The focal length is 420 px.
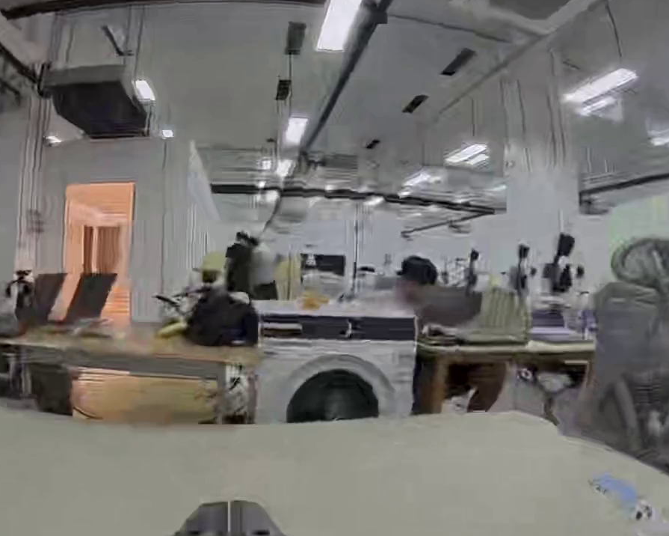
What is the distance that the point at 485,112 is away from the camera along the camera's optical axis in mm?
7247

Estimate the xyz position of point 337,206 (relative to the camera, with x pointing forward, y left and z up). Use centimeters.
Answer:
(839.2, -8.2, 119.4)

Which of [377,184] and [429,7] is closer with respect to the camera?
[429,7]

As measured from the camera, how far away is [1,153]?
4650 mm

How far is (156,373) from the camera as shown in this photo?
1.332 meters

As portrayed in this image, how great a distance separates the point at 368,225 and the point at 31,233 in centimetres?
608.5

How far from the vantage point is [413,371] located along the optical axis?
1.629 metres

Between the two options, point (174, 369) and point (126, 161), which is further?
point (126, 161)

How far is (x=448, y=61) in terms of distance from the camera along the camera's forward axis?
7255 millimetres

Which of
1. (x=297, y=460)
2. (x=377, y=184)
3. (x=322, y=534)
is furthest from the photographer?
(x=377, y=184)

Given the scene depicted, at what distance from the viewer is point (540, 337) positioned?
6.173 ft

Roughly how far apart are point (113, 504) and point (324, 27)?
4.313 m

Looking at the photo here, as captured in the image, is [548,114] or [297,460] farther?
[548,114]

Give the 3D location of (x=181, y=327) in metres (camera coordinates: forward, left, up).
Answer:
(1.435, 0.542, -0.210)

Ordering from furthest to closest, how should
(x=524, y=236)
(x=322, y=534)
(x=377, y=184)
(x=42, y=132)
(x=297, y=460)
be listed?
(x=377, y=184) > (x=524, y=236) > (x=42, y=132) > (x=297, y=460) > (x=322, y=534)

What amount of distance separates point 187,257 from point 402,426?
18.130 ft

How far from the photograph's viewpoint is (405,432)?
3.617ft

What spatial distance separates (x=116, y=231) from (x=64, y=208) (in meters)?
0.914

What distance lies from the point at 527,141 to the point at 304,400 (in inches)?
252.55

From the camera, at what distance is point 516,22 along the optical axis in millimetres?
3280

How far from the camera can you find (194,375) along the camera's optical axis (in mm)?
1357

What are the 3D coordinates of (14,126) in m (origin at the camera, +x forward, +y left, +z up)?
(4.732, 4.420, 2.241)

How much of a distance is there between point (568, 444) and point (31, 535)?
4.060 feet
